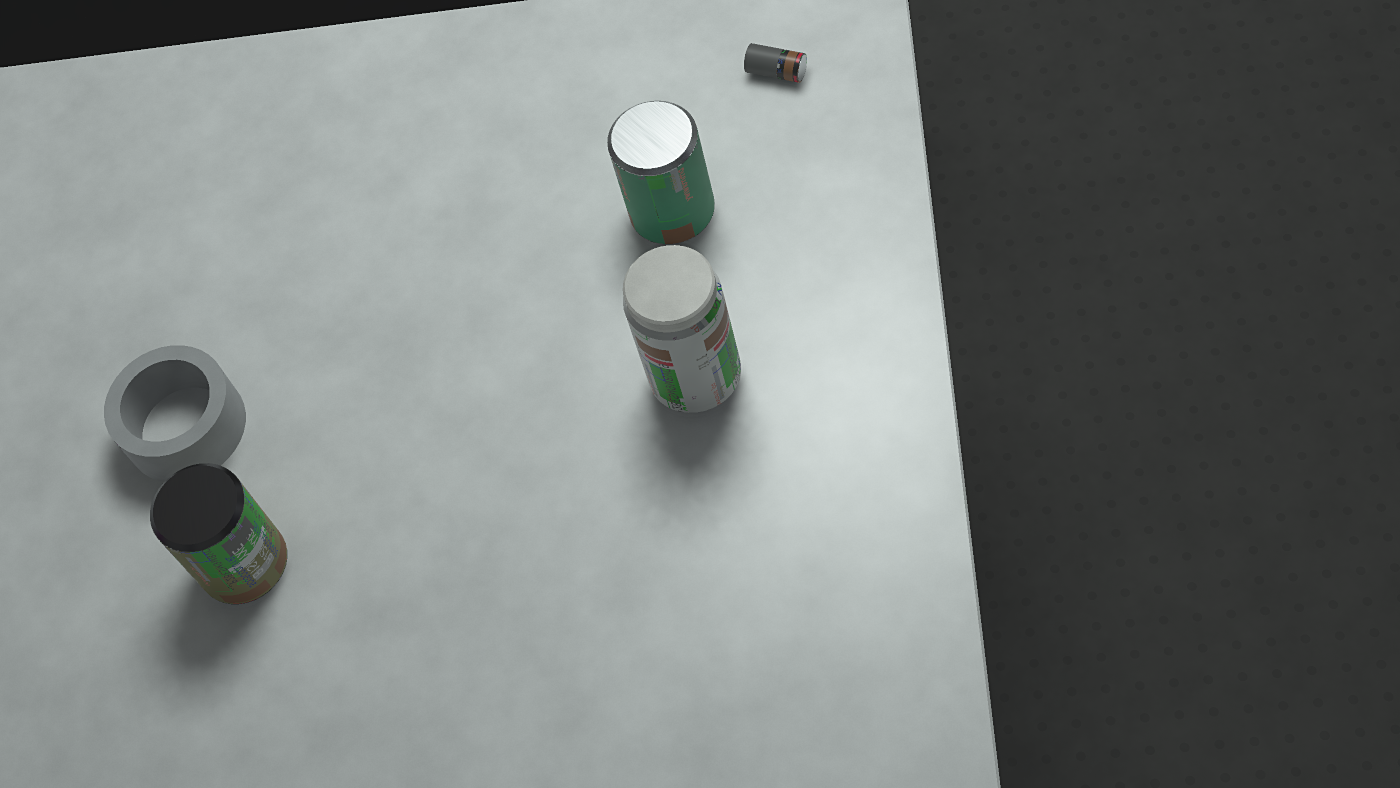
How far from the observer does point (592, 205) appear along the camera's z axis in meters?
1.728

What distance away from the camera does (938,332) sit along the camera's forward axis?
1619mm

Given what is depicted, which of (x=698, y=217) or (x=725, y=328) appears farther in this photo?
(x=698, y=217)

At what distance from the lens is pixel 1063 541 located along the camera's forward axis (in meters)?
2.235

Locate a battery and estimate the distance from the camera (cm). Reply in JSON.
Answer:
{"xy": [775, 62], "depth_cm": 174.3}

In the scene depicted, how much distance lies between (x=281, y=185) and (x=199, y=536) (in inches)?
16.13

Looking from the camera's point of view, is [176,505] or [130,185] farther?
[130,185]

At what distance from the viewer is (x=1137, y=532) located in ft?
7.309

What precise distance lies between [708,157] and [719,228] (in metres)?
0.075

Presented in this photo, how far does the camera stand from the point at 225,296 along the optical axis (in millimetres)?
1737

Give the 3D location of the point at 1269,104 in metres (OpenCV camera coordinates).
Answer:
(0.702, -0.357, 2.473)

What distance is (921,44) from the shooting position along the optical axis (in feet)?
8.509

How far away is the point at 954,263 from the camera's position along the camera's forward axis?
2.428 metres

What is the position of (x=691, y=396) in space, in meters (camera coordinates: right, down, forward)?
(-0.007, 0.002, 1.585)

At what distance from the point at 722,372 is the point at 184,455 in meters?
0.441

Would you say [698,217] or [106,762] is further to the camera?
[698,217]

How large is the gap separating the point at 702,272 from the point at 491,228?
0.291 metres

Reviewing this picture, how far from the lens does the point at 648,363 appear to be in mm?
1561
